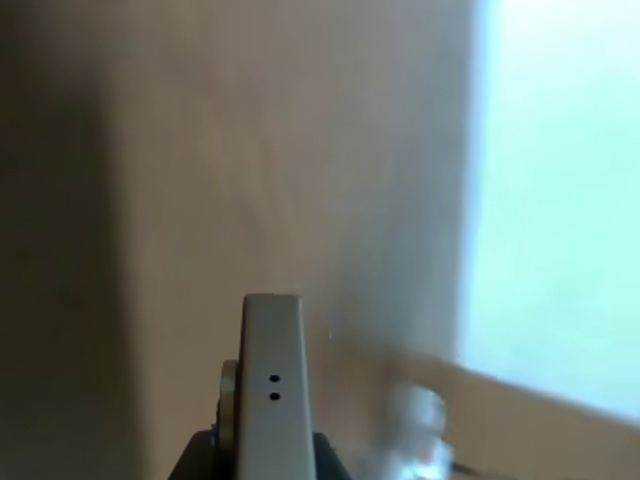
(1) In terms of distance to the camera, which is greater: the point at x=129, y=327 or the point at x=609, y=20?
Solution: point at x=609, y=20
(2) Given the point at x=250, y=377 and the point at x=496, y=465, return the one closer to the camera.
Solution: point at x=250, y=377
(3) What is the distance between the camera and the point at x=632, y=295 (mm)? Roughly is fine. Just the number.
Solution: 775
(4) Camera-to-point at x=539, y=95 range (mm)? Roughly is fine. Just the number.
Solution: 559
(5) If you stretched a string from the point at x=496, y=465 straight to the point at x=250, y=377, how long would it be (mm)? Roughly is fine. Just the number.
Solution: 1127
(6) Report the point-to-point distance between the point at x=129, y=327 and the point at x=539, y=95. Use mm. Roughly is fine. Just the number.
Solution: 504
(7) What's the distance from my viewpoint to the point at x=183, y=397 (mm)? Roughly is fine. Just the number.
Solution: 199
